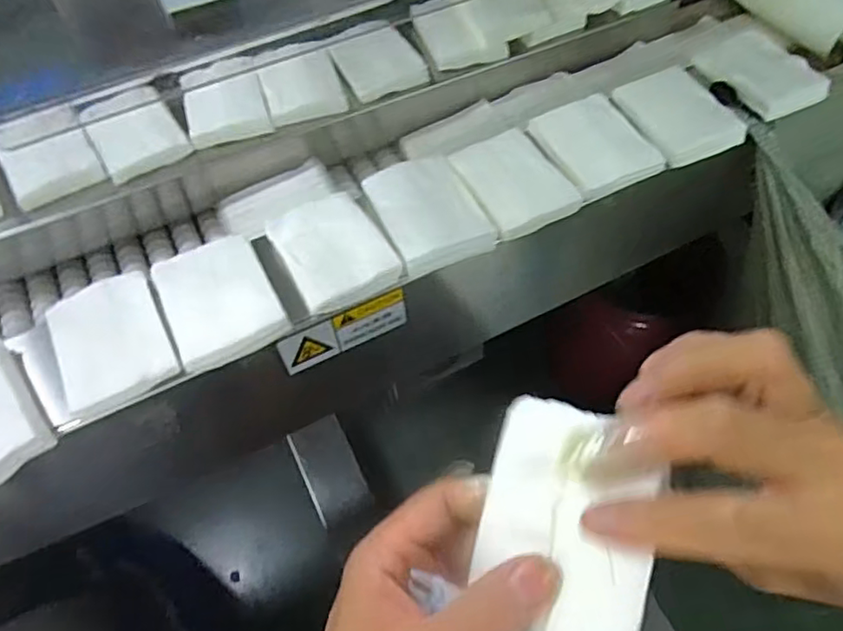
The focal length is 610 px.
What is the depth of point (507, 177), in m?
0.49
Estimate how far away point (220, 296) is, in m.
0.44
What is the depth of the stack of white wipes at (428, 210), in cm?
48.5
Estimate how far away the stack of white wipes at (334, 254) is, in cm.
46.7
